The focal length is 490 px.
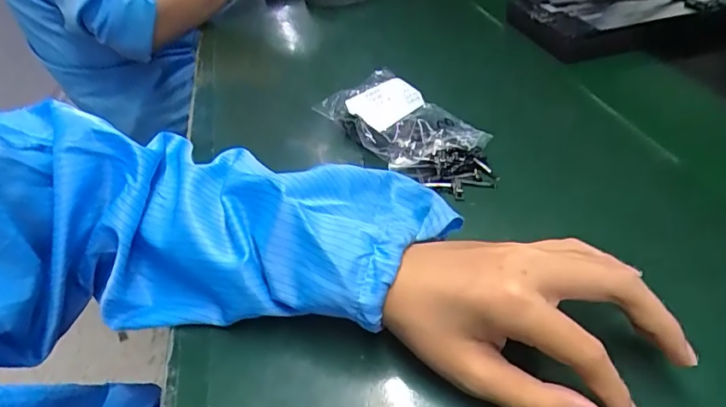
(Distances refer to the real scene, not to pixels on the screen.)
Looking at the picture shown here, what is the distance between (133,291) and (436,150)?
9.49 inches

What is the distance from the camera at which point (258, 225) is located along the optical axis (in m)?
0.290

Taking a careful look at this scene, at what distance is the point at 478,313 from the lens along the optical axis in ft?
0.746

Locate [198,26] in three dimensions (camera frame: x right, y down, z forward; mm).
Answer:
(-261, -282, 774)

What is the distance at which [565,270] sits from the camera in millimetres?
233

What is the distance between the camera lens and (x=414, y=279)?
25.5 cm

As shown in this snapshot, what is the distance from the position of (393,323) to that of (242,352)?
0.314ft

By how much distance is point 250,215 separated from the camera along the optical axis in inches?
11.57

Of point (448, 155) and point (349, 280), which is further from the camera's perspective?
point (448, 155)

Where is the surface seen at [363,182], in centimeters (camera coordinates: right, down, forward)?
(0.0, -1.4, 31.9)

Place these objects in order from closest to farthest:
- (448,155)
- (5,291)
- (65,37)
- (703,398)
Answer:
(703,398), (5,291), (448,155), (65,37)

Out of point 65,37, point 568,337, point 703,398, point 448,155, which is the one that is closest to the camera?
point 568,337

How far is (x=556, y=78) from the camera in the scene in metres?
0.641

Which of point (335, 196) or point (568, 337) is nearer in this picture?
point (568, 337)

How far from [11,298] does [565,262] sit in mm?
296

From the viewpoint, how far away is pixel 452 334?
0.238 metres

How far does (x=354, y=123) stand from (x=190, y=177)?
174 mm

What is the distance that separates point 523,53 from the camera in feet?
1.846

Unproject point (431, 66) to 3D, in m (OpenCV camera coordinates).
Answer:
(0.096, -0.191, 0.679)

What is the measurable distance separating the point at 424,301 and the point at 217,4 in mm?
662

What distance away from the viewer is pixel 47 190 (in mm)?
296

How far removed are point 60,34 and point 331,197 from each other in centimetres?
74.3

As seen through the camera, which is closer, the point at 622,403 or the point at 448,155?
the point at 622,403
